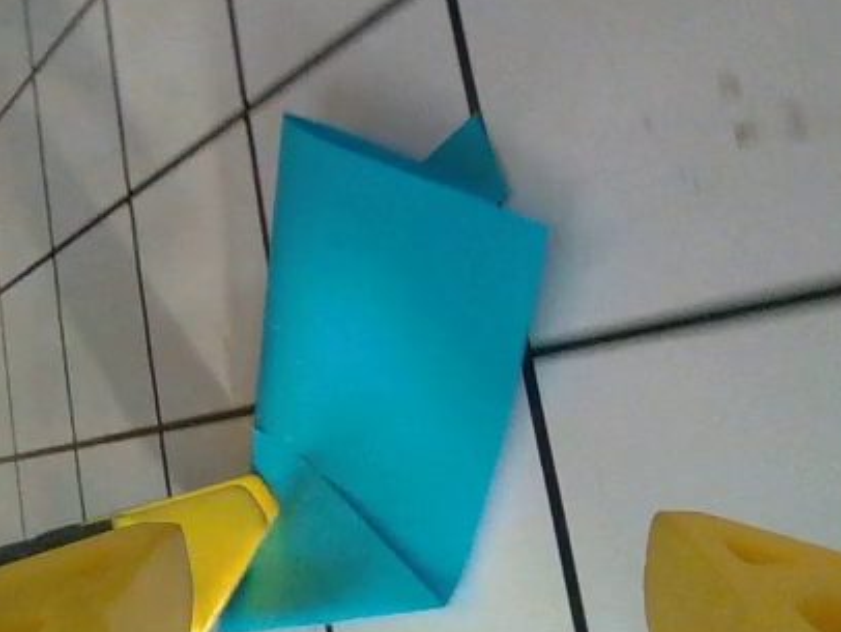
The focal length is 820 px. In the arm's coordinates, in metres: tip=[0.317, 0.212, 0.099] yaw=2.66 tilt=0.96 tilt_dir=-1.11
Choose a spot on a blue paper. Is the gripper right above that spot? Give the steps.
Blue paper: at (402, 282)
Going straight down, the gripper lands at: (772, 452)
Offset right in the picture ≈ -0.087 m
Offset up in the picture ≈ 0.033 m
Picture right, in the arm's axes = (cos(yaw), sin(yaw)) = (cos(2.66), sin(2.66)) = (-0.886, 0.463)
Picture up, in the arm's axes = (-sin(yaw), cos(yaw)) = (-0.463, -0.886)
Move = offset right × picture right + offset up × picture up = -0.087 × (-0.886, 0.463) + 0.033 × (-0.463, -0.886) = (0.062, -0.070) m
New position = tip + move = (0.317, 0.212) + (0.062, -0.070) = (0.379, 0.142) m
Distance to move = √(0.062² + (-0.070)²) = 0.094 m
Lined up (within 0.02 m)? 0.094 ≥ 0.02, so no
